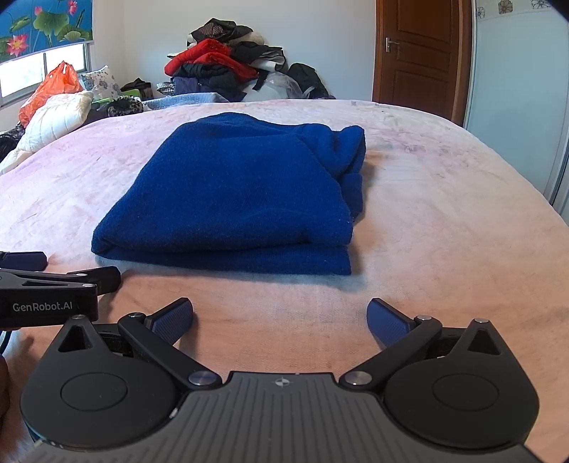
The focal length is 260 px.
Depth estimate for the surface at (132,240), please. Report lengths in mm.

approx. 173 millimetres

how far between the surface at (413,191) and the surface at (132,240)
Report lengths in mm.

approx. 282 millimetres

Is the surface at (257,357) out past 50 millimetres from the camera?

yes

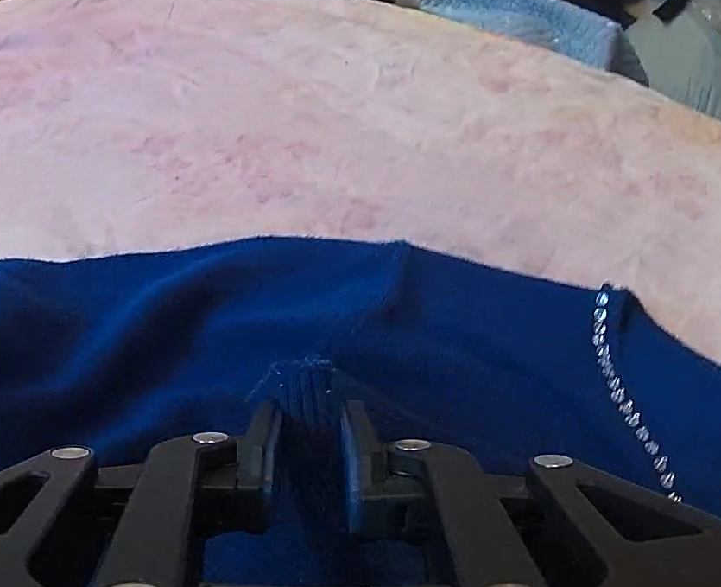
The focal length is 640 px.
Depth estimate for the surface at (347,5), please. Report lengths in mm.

approx. 626 millimetres

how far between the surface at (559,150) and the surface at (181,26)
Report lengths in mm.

approx. 336 millimetres

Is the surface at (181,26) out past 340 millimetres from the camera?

yes

